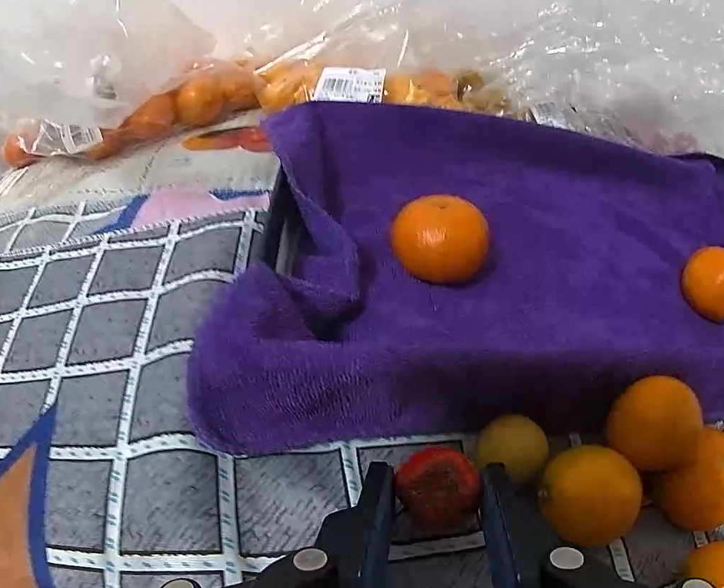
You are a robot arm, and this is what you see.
Is the distance from the camera to the point at (380, 401) greater than the distance to the point at (358, 135)?
nope
delta depth the point at (261, 188) vs the point at (112, 485), in centimeters?
approximately 12.9 centimetres
How far does the point at (279, 266) lie from the point of view of this shot, in centimeters?
approximately 17.7 centimetres
How far back from the lens is the point at (677, 256), in centimeters?
approximately 22.6 centimetres
For this image, determine the depth of the point at (139, 450). Answer in centimeters.
approximately 12.8 centimetres
